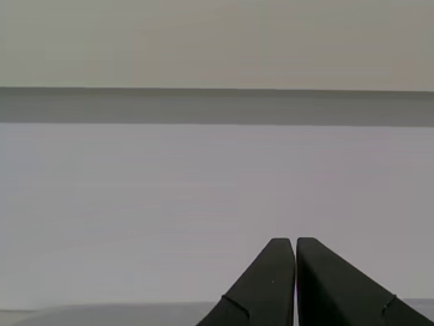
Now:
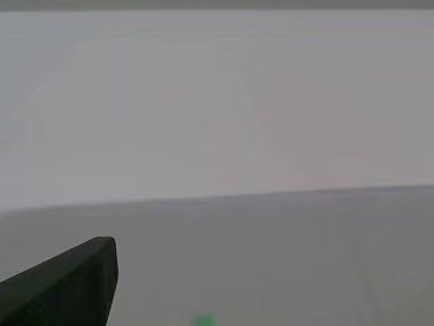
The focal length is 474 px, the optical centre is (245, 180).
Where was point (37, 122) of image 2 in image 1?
[95, 220]
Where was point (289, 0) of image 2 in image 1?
[335, 114]
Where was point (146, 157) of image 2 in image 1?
[194, 257]
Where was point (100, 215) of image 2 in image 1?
[144, 312]
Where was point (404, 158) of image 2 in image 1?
out of view
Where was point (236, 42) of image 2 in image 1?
[285, 151]
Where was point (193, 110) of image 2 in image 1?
[241, 213]
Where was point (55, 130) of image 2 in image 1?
[111, 227]
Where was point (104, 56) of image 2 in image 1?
[162, 162]
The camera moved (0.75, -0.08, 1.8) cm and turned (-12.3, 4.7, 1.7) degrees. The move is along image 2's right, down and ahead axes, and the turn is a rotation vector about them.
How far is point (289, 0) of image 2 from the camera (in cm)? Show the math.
In image 1: (335, 114)
Lens distortion: small
With the camera's turn undone = (335, 114) rotated by (12.3, -4.7, -1.7) degrees = (295, 5)
Shift in x = 295 - 289 = 6 px, too small to triangulate
Depth ≈ 45.9 cm
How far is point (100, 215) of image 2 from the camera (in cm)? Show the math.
In image 1: (144, 312)
Lens distortion: small
With the camera's turn undone = (144, 312) rotated by (12.3, -4.7, -1.7) degrees = (109, 212)
Shift in x = 109 - 100 = 9 px, too small to triangulate
Depth ≈ 57.4 cm
